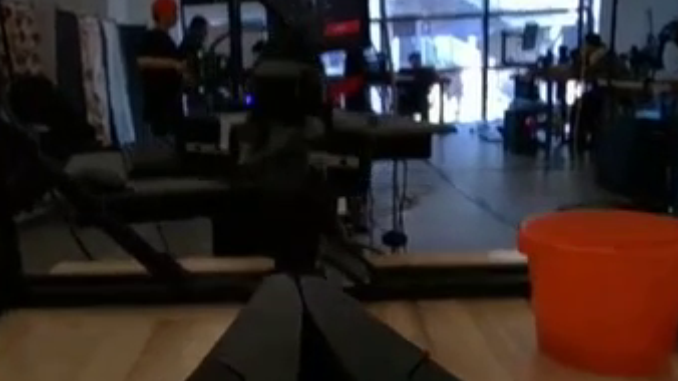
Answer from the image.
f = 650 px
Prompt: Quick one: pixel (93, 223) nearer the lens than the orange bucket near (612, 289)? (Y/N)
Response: N.

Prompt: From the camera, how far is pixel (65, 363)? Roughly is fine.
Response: 61 cm.

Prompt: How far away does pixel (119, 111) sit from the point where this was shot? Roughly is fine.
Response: 485 cm.

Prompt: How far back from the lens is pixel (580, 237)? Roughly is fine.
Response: 69 cm.

